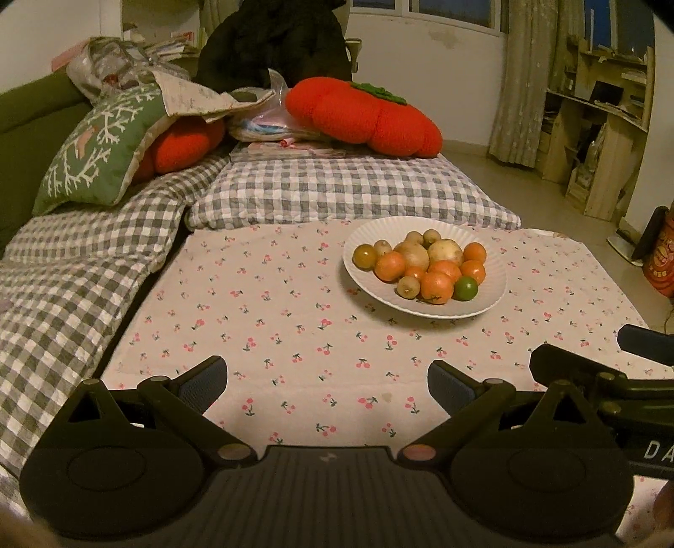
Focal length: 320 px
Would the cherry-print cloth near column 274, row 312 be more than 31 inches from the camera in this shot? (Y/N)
N
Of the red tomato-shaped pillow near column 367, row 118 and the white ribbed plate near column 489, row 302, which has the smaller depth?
the white ribbed plate
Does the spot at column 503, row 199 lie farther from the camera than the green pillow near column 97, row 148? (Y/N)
Y
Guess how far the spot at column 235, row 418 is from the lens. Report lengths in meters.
0.267 meters
